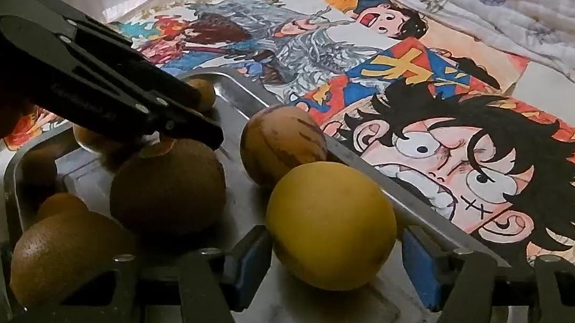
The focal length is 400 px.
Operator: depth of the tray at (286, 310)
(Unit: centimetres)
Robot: I'd estimate 17.0 centimetres.
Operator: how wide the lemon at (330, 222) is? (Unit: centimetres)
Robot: 5.6 centimetres
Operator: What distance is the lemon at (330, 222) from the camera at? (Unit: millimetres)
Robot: Looks like 155 millimetres.
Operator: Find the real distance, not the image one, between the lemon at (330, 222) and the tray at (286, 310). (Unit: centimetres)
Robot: Roughly 5.3 centimetres.
